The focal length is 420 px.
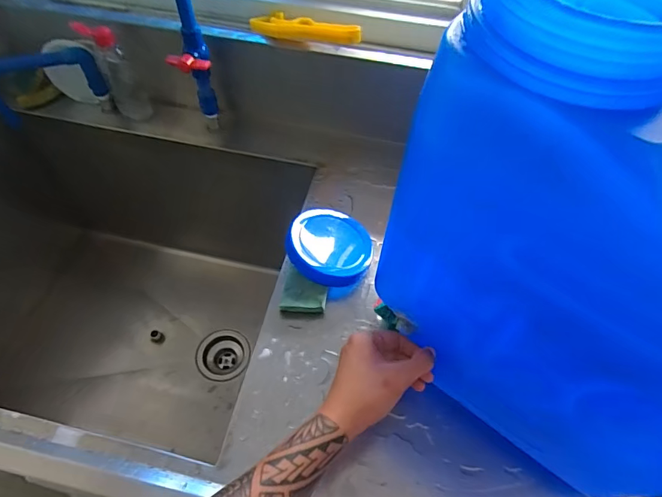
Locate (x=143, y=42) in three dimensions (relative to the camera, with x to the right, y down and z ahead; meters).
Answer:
(-0.306, -0.337, 0.685)

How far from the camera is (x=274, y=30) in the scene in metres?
0.624

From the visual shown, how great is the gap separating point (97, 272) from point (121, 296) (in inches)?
3.10

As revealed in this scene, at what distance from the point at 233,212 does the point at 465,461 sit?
88.4cm

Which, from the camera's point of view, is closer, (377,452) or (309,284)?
(377,452)

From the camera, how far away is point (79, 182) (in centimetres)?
91.0

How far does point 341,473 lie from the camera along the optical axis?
18.14 inches

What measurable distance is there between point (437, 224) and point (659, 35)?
0.497 ft

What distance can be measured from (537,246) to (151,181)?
38.07 inches

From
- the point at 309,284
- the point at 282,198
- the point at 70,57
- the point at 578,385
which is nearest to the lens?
the point at 578,385

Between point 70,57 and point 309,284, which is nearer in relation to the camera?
point 309,284

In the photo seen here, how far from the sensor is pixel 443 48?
0.240 metres

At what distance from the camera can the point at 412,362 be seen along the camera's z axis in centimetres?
39.2

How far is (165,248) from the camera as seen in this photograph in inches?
43.87

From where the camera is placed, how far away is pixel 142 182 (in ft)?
3.317

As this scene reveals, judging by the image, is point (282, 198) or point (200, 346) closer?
point (200, 346)

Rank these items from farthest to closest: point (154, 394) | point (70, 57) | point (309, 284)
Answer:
point (154, 394) > point (70, 57) > point (309, 284)

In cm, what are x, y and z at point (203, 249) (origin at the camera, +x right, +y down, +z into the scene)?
(-35.9, 0.3, 117.9)

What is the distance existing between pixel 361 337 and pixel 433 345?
7.0 centimetres

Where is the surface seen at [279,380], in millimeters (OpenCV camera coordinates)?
(-62, 159, 505)

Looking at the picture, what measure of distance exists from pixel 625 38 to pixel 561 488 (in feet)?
1.483

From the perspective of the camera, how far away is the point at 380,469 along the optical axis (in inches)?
18.02

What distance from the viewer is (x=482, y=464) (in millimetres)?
463
